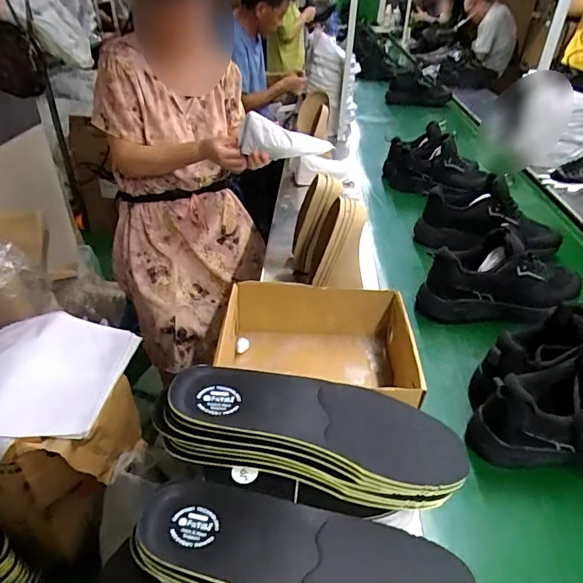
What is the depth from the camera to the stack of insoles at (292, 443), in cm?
46.8
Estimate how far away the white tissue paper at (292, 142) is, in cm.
105.6
